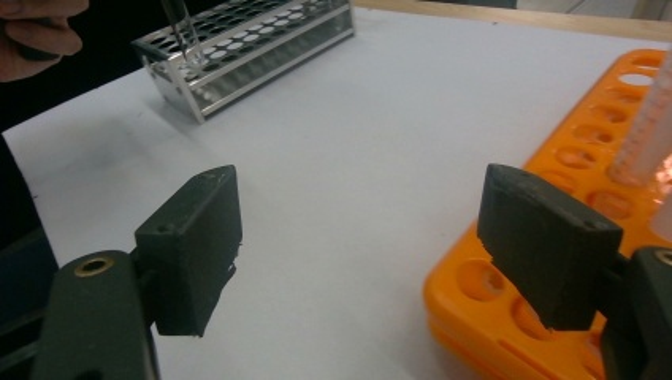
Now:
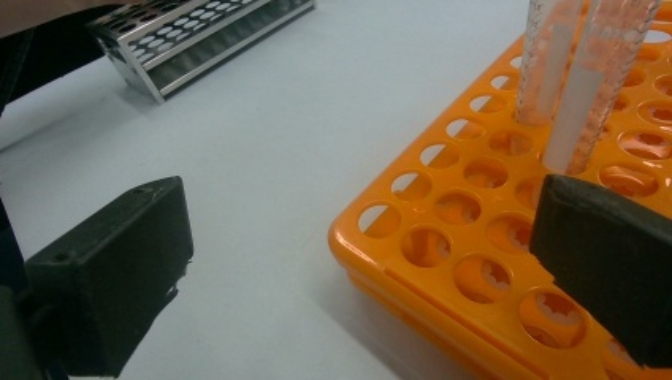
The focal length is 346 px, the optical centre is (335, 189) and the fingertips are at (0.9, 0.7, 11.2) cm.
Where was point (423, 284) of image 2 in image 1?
[547, 361]
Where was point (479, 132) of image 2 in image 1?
[572, 189]
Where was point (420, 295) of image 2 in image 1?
[542, 372]
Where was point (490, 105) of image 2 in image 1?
[578, 159]
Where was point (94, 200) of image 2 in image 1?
[136, 217]
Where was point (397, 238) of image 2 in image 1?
[504, 303]
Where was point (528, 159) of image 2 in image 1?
[634, 224]
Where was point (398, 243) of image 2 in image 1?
[507, 309]
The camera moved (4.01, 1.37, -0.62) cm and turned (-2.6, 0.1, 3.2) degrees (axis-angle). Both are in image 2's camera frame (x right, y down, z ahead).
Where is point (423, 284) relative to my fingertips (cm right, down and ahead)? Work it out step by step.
Match in image 1: (547, 361)
Lens distortion: small
Corrected for the turn = (547, 361) rotated by (2.6, -0.1, -3.2) degrees = (551, 330)
Disparity in x = 551 - 423 = 128 px
Pixels from centre = 551 - 335 = 216 px
Depth = (focal length × move right - pixels from centre × move ahead) / disparity = (346 × 4.01 - 216 × (-0.62)) / 128 = (1387.46 - (-133.92)) / 128 = 1521.38 / 128 = 11.9 cm
Right of the camera = (x - centre x) × depth / focal length = (423 - 335) × 11.9 / 346 = 3.0 cm
Down from the camera = (y - centre y) × depth / focal length = (284 - 189) × 11.9 / 346 = 3.3 cm
Offset = (right, down, depth) - fingertips = (3.0, 3.3, 11.9) - (0.9, 0.7, 11.2) = (2.1, 2.6, 0.7) cm
Between the fingers? no
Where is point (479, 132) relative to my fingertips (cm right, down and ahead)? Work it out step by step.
Match in image 1: (572, 189)
Lens distortion: small
Corrected for the turn = (572, 189) rotated by (2.6, -0.1, -3.2) degrees = (571, 160)
Disparity in x = 571 - 479 = 92 px
Pixels from centre = 571 - 335 = 236 px
Depth = (focal length × move right - pixels from centre × move ahead) / disparity = (346 × 4.01 - 236 × (-0.62)) / 92 = (1387.46 - (-146.32)) / 92 = 1533.78 / 92 = 16.7 cm
Right of the camera = (x - centre x) × depth / focal length = (479 - 335) × 16.7 / 346 = 7.0 cm
Down from the camera = (y - centre y) × depth / focal length = (132 - 189) × 16.7 / 346 = -2.8 cm
Offset = (right, down, depth) - fingertips = (7.0, -2.8, 16.7) - (0.9, 0.7, 11.2) = (6.1, -3.5, 5.5) cm
Between the fingers? no
